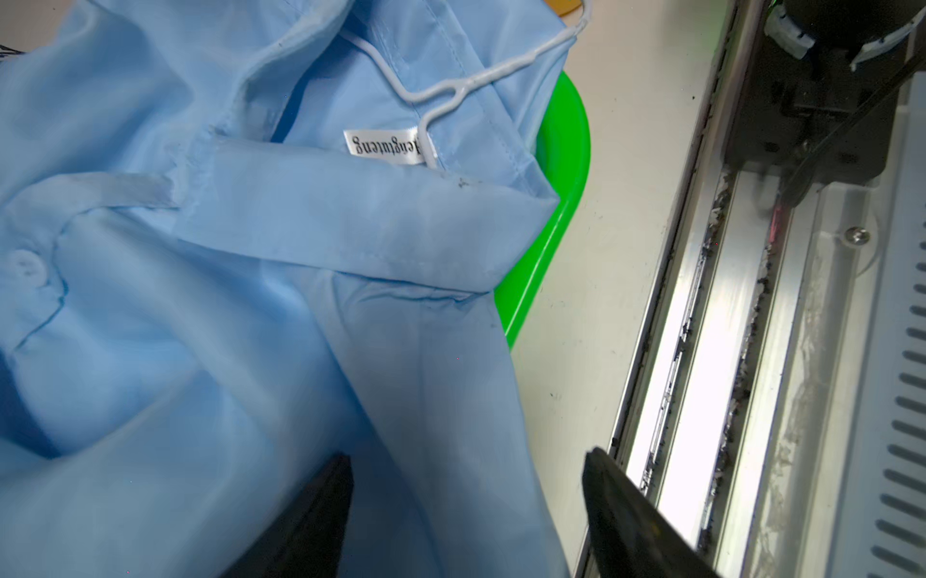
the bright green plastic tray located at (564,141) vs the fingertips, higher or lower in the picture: higher
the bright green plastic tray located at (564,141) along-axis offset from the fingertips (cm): 9
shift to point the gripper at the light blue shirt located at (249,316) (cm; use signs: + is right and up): [-7, 3]
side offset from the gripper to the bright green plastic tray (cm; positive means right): 4
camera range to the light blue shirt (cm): 10
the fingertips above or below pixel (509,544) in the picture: above
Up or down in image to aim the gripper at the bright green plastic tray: up
